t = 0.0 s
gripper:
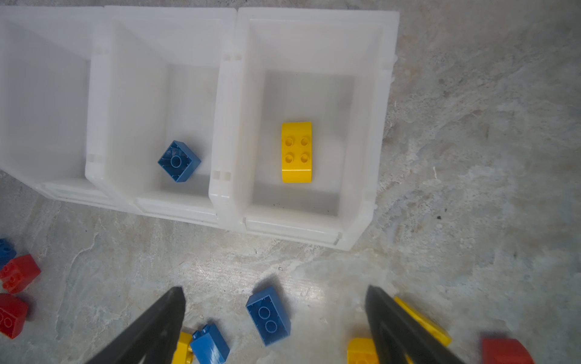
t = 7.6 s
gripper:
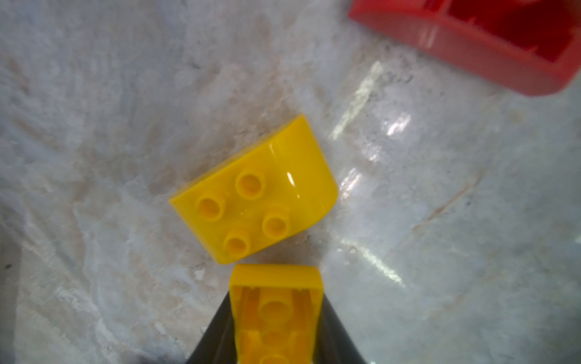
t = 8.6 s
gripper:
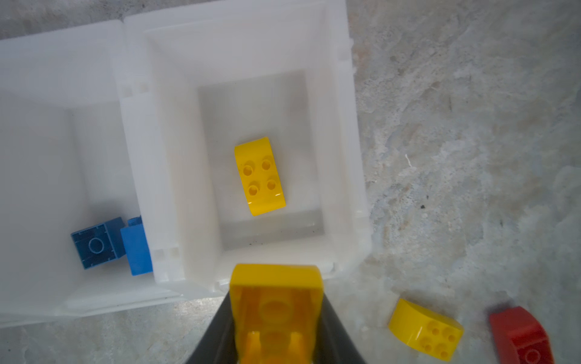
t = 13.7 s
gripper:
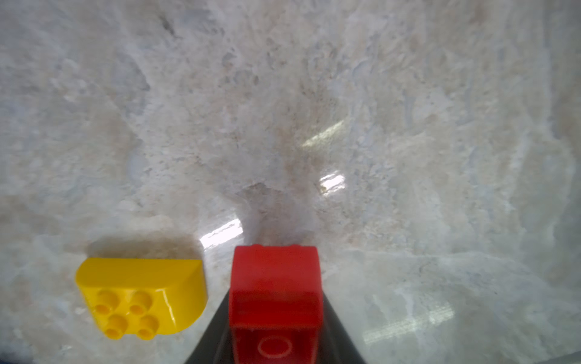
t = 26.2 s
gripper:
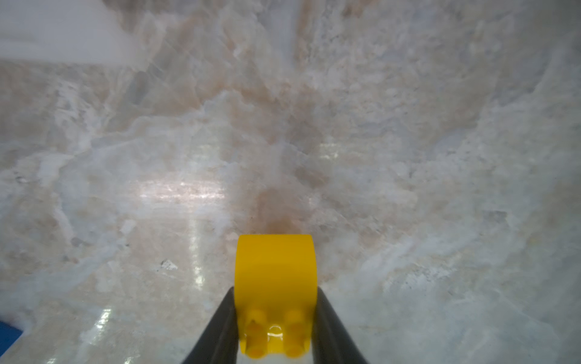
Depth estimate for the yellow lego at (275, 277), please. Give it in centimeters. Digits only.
7.9
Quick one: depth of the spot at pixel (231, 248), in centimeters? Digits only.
11.2
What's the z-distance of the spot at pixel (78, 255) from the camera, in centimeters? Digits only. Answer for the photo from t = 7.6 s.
10.9
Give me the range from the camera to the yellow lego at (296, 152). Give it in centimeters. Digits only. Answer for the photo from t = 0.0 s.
21.2
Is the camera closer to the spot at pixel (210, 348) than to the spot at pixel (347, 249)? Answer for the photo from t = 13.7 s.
Yes.
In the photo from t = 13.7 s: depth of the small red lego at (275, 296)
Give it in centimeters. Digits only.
7.0
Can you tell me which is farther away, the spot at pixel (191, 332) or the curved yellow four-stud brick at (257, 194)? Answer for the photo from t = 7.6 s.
spot at pixel (191, 332)
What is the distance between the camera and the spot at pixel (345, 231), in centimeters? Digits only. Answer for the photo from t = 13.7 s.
10.7
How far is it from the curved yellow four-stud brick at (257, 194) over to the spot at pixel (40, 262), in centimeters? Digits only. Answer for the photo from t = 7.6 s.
14.0
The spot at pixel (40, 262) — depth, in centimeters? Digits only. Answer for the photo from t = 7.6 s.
11.3
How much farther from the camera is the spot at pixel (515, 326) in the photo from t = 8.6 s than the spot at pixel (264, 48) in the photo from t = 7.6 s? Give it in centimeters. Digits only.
12.1
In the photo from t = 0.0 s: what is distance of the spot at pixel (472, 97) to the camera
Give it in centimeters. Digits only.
20.6
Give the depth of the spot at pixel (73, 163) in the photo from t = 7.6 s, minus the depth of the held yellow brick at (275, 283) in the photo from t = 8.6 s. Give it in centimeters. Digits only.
2.2
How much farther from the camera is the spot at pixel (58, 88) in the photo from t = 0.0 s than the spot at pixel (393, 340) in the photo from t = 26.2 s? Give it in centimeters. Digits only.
8.5
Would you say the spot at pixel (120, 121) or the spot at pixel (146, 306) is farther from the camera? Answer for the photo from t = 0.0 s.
spot at pixel (146, 306)
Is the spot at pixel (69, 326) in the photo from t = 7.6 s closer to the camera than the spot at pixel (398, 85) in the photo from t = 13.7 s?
No.
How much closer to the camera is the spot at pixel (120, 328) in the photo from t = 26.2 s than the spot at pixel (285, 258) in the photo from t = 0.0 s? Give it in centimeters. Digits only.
10.3
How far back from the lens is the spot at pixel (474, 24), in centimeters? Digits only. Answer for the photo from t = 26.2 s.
7.2
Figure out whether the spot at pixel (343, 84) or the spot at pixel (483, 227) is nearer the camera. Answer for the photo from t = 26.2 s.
spot at pixel (343, 84)
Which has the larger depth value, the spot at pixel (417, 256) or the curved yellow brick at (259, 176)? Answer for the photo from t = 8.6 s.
spot at pixel (417, 256)
